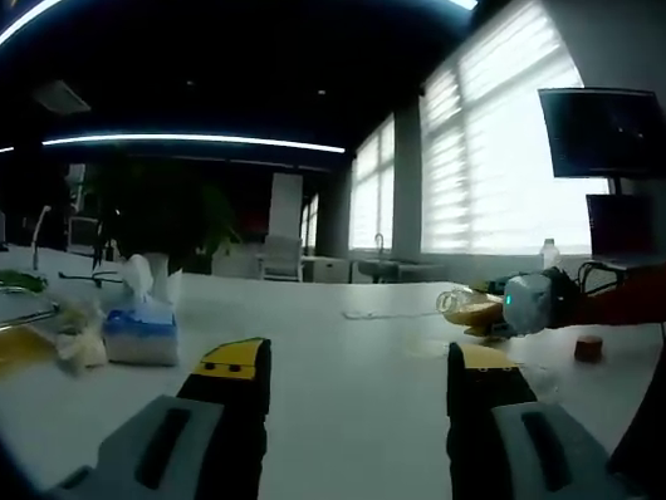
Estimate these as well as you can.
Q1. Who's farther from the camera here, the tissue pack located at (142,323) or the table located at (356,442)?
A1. The tissue pack

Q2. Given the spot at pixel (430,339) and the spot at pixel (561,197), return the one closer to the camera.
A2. The spot at pixel (430,339)

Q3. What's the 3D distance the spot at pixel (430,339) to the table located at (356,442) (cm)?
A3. Approx. 36.3 cm

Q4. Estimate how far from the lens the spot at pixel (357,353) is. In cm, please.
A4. Approx. 44.4 cm

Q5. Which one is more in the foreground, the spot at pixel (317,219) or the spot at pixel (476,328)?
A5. The spot at pixel (476,328)

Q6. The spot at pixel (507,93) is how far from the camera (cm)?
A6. Approx. 132.3 cm

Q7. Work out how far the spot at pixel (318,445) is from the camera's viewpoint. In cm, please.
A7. Approx. 18.8 cm

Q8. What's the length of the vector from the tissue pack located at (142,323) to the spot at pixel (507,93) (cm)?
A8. Approx. 214.2 cm

